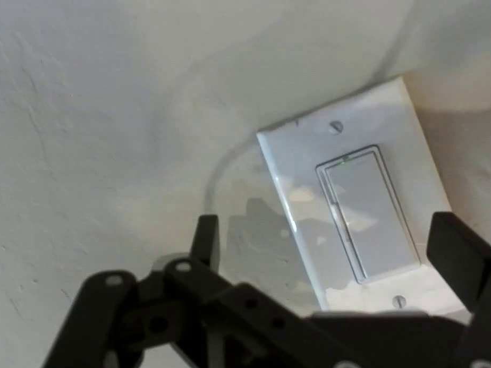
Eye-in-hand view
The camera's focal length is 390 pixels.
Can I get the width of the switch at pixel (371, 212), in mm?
I'd say 32mm.

